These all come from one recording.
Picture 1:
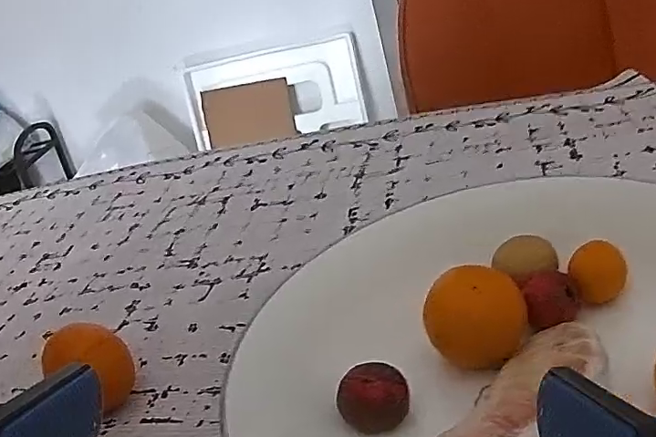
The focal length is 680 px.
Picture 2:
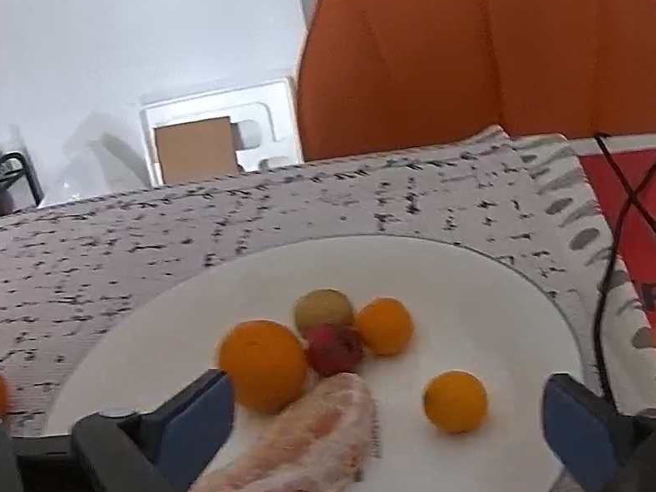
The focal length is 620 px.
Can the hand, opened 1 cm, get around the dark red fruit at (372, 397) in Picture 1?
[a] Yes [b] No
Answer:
[b] No
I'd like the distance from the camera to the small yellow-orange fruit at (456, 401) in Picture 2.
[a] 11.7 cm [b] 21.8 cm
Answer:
[b] 21.8 cm
